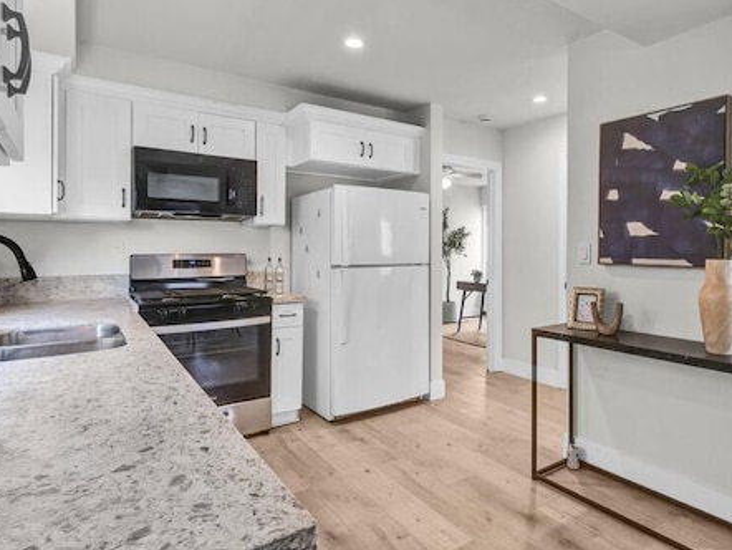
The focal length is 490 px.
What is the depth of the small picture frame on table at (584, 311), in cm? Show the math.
Opposite edges: (585, 286), (585, 330)
True span ≈ 22.5 cm
Apparent span = 330 - 286 = 44 px
Distance = focal length × true span / apparent span = 490 × 22.5 / 44 = 250.6 cm
